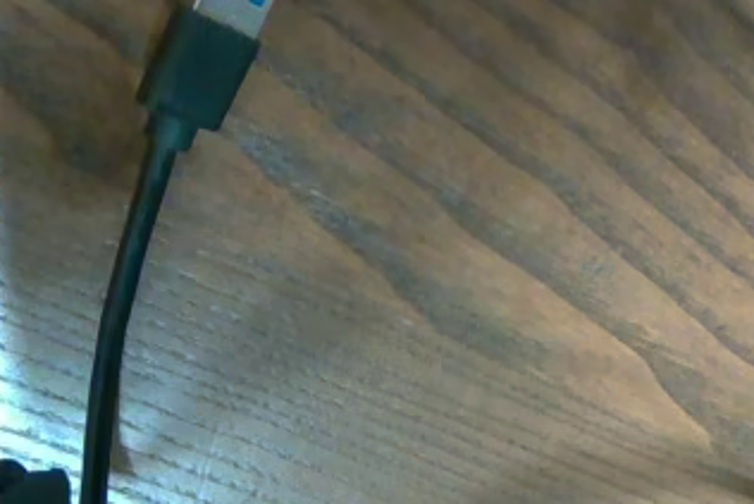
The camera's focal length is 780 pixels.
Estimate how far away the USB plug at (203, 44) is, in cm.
12.3
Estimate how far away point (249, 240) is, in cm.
14.4
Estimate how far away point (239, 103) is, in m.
0.139
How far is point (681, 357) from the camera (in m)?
0.183
